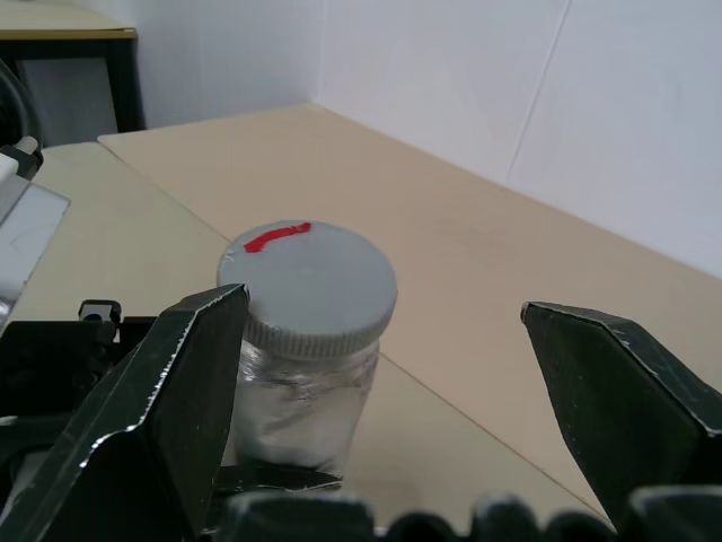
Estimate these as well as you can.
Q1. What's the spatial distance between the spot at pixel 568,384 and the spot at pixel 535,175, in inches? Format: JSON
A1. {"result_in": 23}

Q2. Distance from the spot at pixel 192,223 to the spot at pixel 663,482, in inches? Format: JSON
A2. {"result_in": 17}

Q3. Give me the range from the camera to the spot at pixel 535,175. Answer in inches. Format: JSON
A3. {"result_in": 24}

